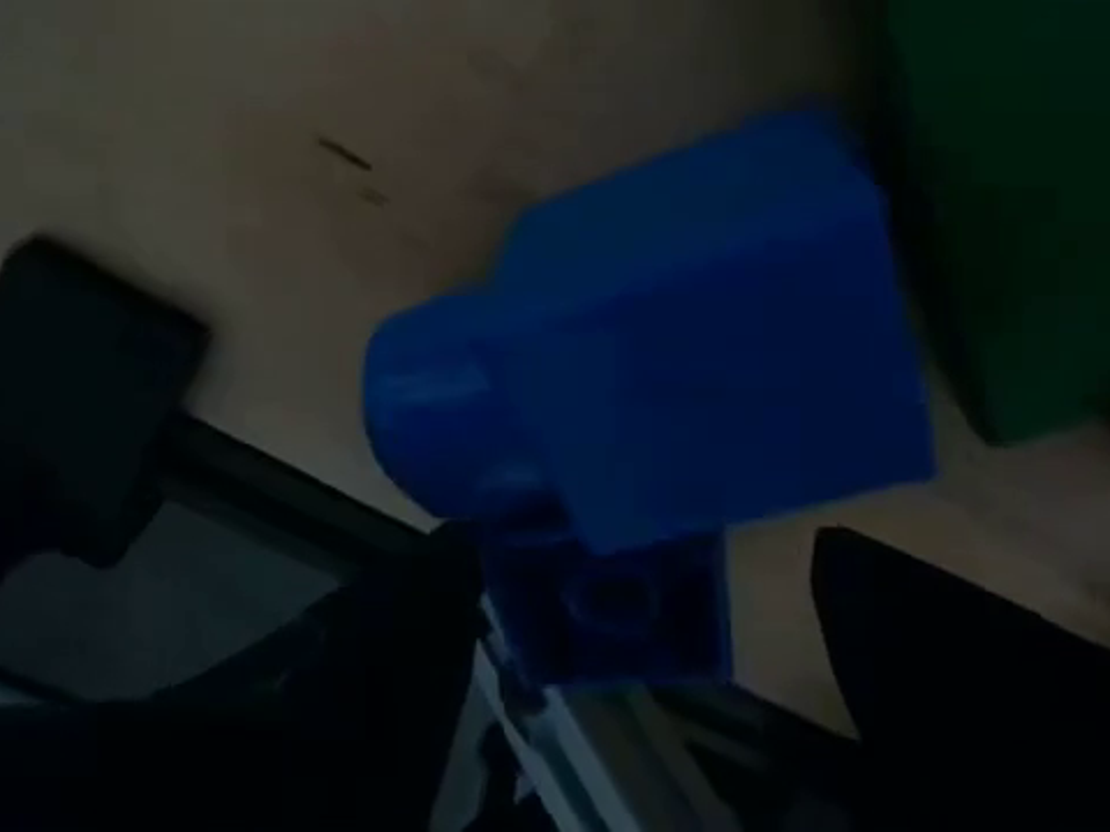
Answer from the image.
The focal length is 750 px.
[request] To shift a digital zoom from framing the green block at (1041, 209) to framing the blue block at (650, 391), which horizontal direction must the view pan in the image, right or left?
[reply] Left
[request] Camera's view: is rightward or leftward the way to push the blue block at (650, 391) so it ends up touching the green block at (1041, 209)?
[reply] Rightward
